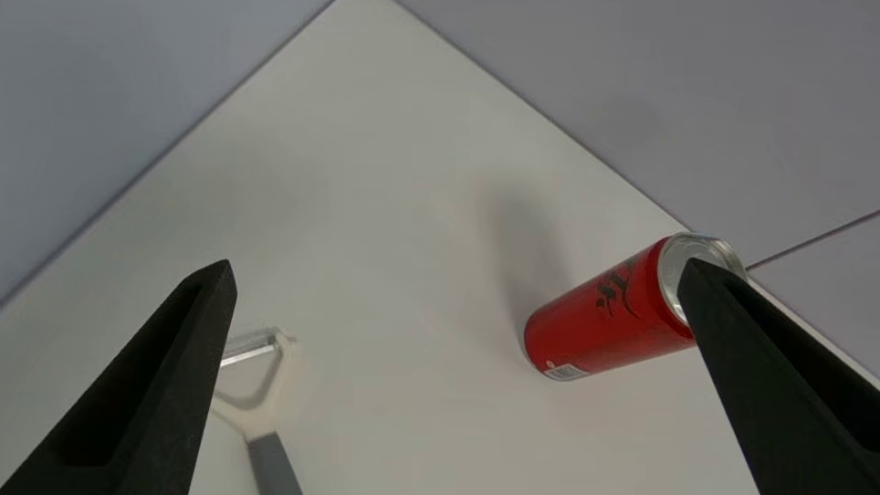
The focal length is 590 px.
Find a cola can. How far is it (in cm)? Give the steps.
Position in the image: (623, 310)
Edge pixels: (611, 269), (659, 355)
Apparent span = √((659 - 611)² + (355 - 269)²) = 98 px
Physical span ≈ 5.3 cm
Depth = focal length · physical span / apparent span = 590 · 5.3 / 98 = 31.9 cm
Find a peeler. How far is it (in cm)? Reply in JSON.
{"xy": [266, 443], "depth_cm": 33.7}
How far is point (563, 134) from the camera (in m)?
0.492
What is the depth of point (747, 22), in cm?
34.5
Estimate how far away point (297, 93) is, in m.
0.431
